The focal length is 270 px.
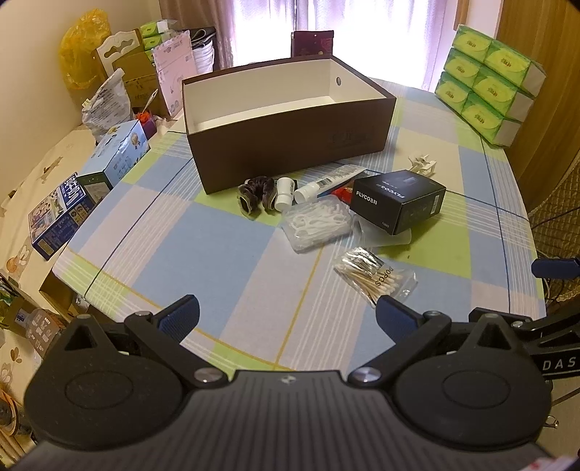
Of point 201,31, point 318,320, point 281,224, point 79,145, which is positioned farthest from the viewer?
point 201,31

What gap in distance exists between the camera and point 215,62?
4.662ft

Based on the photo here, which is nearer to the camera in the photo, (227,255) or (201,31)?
(227,255)

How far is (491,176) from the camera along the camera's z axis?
0.45 meters

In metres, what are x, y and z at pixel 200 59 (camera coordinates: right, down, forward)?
(-0.480, -0.974, 1.244)

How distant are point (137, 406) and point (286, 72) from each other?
67.8 centimetres

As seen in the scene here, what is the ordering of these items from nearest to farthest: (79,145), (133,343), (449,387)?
(449,387)
(133,343)
(79,145)

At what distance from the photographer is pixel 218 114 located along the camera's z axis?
58.5cm

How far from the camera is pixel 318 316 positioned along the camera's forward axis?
0.31 meters

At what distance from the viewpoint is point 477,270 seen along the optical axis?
12.91 inches

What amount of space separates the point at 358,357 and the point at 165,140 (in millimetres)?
567

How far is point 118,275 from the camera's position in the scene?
1.145 ft

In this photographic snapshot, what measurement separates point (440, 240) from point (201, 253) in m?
0.36

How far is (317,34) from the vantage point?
2.285ft

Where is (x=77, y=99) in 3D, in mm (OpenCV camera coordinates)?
(-1073, -687, 945)

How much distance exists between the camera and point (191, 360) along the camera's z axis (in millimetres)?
65

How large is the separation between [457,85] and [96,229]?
94.1 centimetres

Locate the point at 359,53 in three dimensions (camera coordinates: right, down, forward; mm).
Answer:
(439, -1066, 1303)

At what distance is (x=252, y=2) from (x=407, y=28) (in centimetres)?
88.6

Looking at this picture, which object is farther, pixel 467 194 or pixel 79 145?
pixel 79 145

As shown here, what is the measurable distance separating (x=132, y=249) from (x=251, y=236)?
0.19 meters

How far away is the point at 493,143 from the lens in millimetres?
504

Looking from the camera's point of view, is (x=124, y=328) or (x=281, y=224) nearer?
(x=124, y=328)
